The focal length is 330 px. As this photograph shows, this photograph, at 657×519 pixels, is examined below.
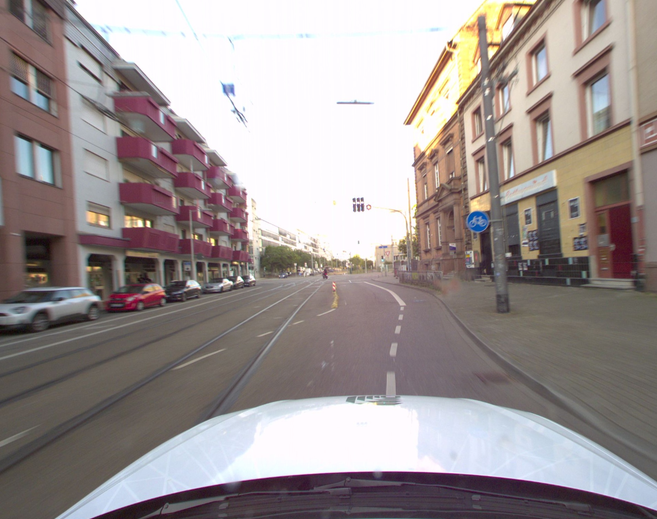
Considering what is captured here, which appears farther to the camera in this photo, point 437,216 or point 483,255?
point 437,216

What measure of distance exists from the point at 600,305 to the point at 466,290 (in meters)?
7.58

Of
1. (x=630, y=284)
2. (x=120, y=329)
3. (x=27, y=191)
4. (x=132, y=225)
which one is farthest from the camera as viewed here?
(x=132, y=225)

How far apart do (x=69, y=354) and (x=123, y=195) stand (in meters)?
16.3

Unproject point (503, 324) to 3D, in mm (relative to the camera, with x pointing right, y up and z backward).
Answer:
(4047, -1476, -7180)

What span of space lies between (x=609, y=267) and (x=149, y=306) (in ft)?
71.8

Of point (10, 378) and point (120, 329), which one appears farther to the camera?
point (120, 329)

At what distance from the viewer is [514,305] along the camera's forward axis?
9517mm

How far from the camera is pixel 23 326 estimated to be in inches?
493

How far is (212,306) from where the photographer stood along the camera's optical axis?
18.7m

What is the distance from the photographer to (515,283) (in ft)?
49.6

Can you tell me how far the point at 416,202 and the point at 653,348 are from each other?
1113 inches

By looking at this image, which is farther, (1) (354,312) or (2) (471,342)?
(1) (354,312)

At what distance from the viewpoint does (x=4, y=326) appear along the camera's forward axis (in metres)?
12.3

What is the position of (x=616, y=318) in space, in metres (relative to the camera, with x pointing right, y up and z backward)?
(6.20, -1.25, -6.39)

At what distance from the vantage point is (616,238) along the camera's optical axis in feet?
32.2

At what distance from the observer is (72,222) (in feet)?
60.2

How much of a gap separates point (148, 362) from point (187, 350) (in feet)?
3.05

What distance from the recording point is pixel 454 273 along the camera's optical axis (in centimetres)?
2155

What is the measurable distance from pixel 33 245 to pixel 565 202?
956 inches

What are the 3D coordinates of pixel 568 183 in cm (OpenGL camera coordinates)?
(910, 286, -1164)

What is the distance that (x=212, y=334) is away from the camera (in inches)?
365

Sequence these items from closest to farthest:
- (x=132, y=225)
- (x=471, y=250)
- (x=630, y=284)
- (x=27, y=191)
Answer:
(x=630, y=284), (x=27, y=191), (x=471, y=250), (x=132, y=225)
